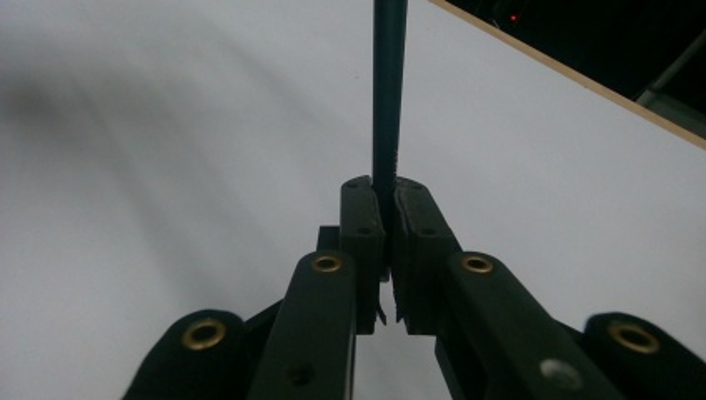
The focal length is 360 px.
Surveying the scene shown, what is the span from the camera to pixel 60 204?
143 mm

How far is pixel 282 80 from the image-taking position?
239 mm

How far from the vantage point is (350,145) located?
0.680 ft

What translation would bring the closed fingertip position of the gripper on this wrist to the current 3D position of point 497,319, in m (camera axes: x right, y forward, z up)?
(0.013, -0.058, -0.011)

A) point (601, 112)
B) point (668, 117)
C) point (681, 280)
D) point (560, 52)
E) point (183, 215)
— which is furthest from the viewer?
point (560, 52)

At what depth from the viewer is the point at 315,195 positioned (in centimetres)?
17.6

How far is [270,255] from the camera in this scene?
147mm

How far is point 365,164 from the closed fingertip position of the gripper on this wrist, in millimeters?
90

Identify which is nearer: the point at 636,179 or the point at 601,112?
the point at 636,179

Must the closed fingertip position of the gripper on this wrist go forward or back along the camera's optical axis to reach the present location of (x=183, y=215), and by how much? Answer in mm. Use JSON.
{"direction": "forward", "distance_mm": 40}

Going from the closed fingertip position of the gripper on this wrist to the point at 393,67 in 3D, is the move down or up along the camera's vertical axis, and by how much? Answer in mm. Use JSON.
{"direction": "up", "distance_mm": 33}

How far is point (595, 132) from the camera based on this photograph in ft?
0.930

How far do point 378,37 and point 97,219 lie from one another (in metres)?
0.134

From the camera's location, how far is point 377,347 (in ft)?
0.430

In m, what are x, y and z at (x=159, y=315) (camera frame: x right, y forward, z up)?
(-0.066, 0.122, -0.040)

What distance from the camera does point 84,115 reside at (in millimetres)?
180

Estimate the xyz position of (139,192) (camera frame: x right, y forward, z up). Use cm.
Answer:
(-9.2, 15.5, 0.3)

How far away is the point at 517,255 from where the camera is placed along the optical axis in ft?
0.574

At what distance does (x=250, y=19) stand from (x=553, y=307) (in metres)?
0.290

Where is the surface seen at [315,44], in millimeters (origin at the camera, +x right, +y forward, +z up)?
(-29, 286, 123)

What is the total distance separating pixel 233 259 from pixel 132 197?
53mm

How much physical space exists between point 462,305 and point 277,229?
109mm

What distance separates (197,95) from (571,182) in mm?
235

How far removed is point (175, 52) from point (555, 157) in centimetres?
26.3

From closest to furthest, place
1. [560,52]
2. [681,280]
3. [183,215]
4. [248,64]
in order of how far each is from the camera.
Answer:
[183,215], [681,280], [248,64], [560,52]

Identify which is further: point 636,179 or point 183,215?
point 636,179

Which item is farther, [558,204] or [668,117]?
[668,117]
